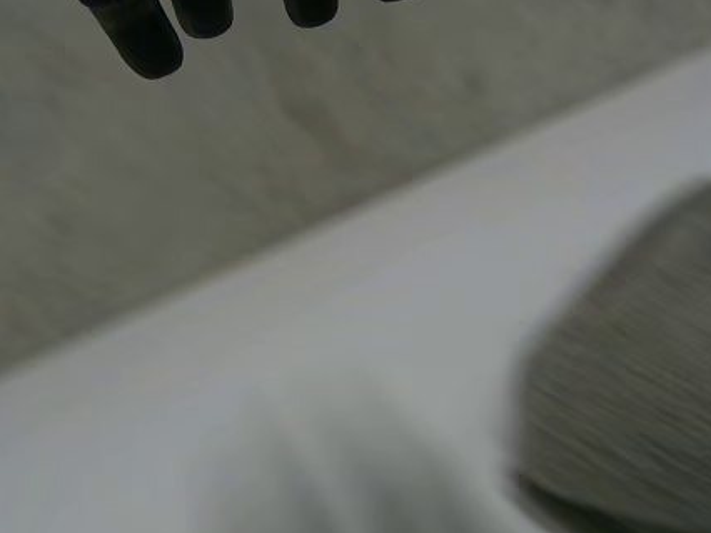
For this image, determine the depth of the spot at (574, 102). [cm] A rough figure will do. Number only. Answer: 73
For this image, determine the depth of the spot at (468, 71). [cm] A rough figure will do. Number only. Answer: 67
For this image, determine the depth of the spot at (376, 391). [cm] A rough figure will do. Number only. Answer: 38
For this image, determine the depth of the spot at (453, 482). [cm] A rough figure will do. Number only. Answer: 31
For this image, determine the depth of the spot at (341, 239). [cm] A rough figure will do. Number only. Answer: 60
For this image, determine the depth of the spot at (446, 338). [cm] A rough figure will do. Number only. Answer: 40
